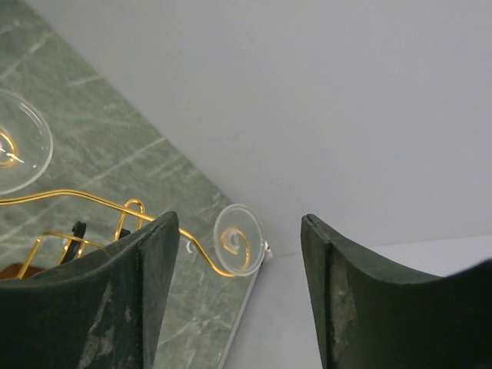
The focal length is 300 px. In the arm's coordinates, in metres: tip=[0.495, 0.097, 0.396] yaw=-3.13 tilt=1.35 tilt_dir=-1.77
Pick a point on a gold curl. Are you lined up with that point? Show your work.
Gold curl: pixel (238, 238)
Where the gripper would land if lowered straight down: (58, 270)
Offset right in the image ≈ 0.099 m
Offset up in the image ≈ 0.021 m
Image right, in the arm's axes = (cos(yaw), sin(yaw)) = (cos(-3.13), sin(-3.13)) = (-1.000, -0.012)
Image up, in the arm's axes = (-sin(yaw), cos(yaw)) = (0.012, -1.000)
Move = offset right × image right + offset up × image up = 0.099 × (-1.000, -0.012) + 0.021 × (0.012, -1.000) = (-0.099, -0.022) m
Target = tip + move = (0.495, 0.097) + (-0.099, -0.022) = (0.396, 0.075) m
Length of the move = √((-0.099)² + (-0.022)²) = 0.101 m
Lined up (within 0.02 m)? 0.101 ≥ 0.02, so no
